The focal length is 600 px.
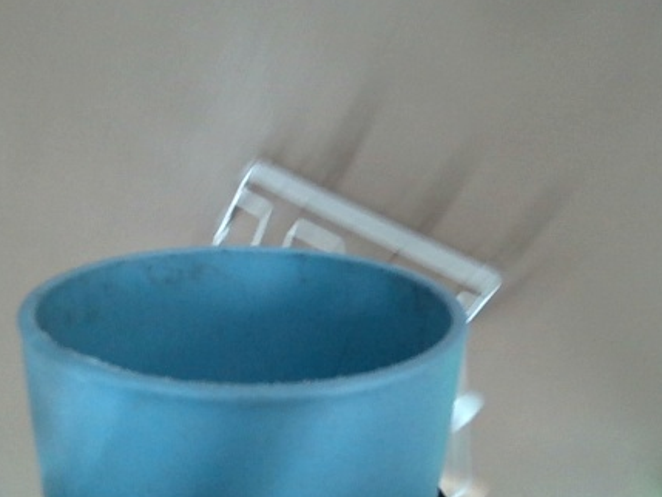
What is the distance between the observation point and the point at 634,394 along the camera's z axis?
1.842 feet

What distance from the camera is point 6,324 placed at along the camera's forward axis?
0.617 metres

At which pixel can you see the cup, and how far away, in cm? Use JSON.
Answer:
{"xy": [241, 437], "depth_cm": 9.0}

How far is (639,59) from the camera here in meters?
0.406

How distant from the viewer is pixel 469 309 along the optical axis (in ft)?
1.720

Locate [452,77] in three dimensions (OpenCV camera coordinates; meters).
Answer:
(0.084, -0.118, 0.425)

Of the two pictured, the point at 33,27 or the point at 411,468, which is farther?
the point at 33,27

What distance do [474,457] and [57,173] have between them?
50.1 cm

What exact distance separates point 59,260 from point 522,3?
0.449 meters

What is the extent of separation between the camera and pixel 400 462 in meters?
0.109

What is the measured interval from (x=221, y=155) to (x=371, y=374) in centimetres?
40.1

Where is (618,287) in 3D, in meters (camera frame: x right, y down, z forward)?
(0.234, 0.033, 0.501)

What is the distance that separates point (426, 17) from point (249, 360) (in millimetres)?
315

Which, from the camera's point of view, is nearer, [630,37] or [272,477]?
[272,477]

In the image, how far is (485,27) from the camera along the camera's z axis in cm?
40.5

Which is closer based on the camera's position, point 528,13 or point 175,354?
point 175,354

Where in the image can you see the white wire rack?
(357, 229)

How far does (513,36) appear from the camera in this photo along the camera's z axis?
406mm

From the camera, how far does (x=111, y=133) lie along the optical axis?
1.567 ft
